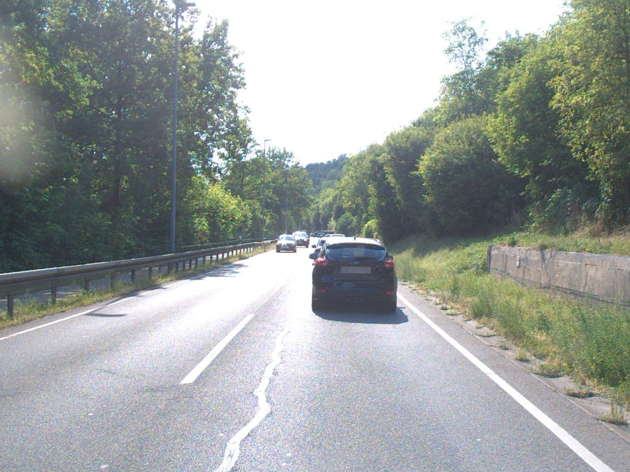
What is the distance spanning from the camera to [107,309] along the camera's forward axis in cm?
1410

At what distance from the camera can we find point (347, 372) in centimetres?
755

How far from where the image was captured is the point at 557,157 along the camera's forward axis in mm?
20884

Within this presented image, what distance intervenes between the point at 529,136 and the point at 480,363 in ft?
57.7

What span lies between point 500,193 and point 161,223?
2129 cm

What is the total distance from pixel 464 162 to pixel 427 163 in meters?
4.16

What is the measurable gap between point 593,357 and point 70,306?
10.7 m

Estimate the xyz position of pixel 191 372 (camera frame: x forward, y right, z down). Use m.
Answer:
(7.47, -1.36, 1.43)

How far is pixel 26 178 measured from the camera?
66.1 feet

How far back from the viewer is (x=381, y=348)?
30.1ft

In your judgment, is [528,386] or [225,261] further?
[225,261]

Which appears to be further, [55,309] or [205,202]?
[205,202]

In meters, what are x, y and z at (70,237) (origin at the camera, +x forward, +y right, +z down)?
(24.30, -8.67, 0.07)

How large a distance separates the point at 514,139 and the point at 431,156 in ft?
29.9

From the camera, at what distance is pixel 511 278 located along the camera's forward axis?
1765 centimetres

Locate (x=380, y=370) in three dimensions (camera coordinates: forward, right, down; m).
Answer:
(7.67, 0.75, 1.47)

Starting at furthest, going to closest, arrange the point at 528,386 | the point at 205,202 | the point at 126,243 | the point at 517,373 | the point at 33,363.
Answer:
the point at 205,202 → the point at 126,243 → the point at 33,363 → the point at 517,373 → the point at 528,386

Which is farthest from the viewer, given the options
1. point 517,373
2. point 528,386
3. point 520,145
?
point 520,145

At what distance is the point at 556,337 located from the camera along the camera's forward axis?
29.0 ft

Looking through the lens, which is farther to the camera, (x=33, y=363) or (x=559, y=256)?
(x=559, y=256)

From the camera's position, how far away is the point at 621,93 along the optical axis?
14.4 metres

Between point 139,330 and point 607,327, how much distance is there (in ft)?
23.1

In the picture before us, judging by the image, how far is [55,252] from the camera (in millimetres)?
23791
